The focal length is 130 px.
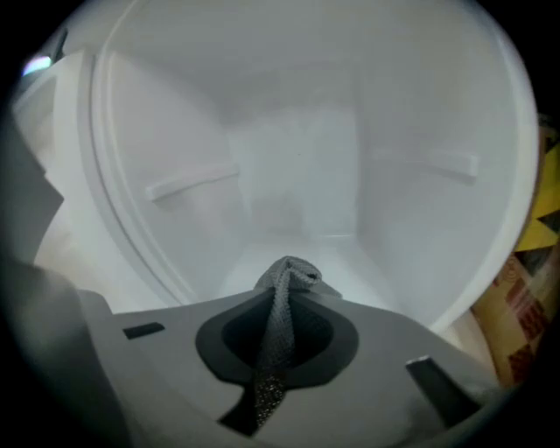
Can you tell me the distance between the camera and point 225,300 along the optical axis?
0.073 m

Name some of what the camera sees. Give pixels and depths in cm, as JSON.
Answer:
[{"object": "grey cloth", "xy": [284, 332], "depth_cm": 8.0}]

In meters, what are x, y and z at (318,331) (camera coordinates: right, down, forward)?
(0.022, 0.063, 0.063)

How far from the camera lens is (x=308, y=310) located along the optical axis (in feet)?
0.233

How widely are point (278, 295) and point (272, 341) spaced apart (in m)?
0.036

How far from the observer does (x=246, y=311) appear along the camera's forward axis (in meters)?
0.064

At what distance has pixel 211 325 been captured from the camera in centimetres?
4.9

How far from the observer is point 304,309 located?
7.4 cm

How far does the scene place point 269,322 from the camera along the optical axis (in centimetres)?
8.2

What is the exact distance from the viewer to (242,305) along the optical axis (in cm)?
6.9

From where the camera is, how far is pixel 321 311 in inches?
2.57

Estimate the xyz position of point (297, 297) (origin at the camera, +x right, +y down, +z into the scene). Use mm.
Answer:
(12, 51, 84)
